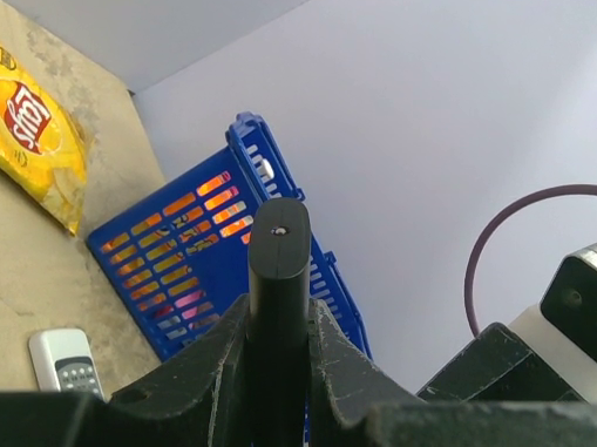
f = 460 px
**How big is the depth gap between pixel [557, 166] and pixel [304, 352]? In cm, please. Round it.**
64

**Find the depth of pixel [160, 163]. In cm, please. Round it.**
83

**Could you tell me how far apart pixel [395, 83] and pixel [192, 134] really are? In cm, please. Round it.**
38

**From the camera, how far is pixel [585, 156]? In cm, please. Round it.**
74

